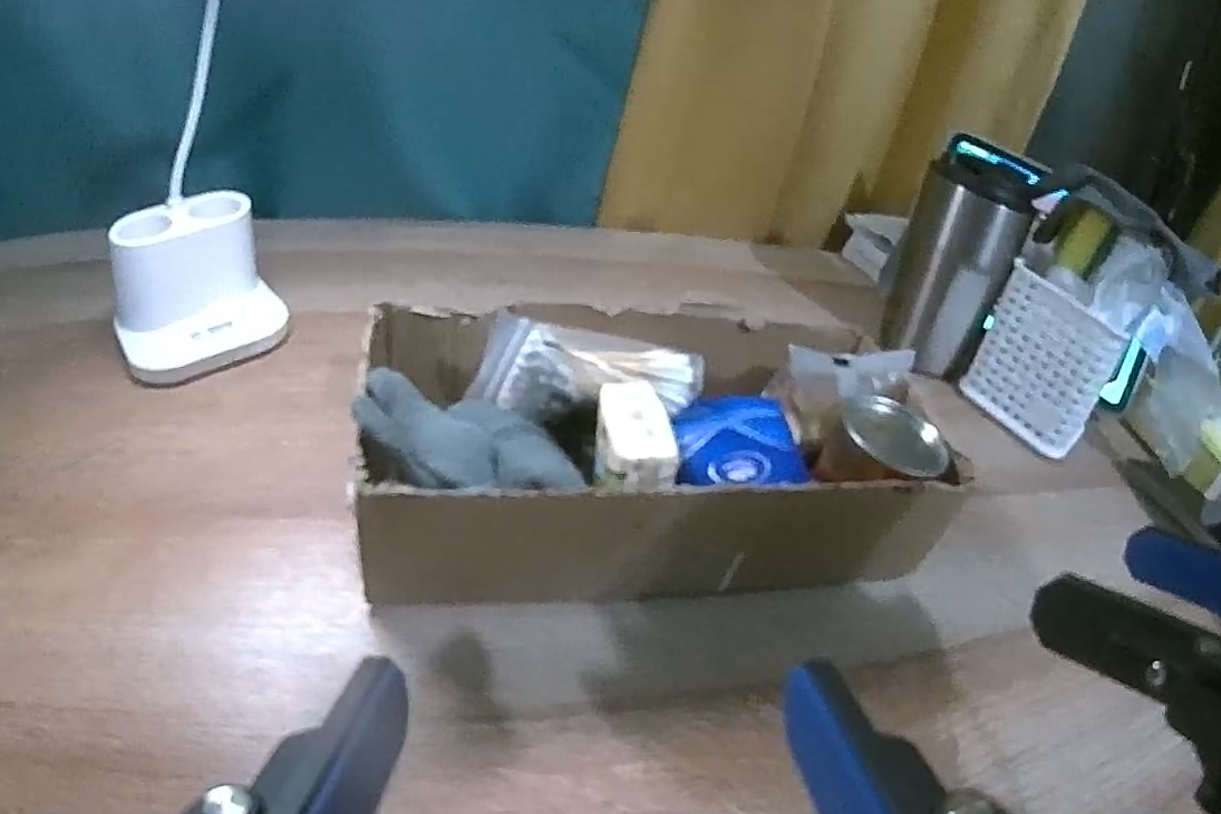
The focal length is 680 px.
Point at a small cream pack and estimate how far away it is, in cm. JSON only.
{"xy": [633, 437], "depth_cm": 24.8}
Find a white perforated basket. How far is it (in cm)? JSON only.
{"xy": [1048, 362], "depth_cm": 39.0}
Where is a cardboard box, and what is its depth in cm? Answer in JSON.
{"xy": [651, 546], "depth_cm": 24.6}
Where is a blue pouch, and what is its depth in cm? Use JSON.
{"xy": [740, 446], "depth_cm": 27.6}
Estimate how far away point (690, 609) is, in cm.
27.8
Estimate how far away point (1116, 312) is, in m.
0.35
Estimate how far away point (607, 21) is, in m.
0.42
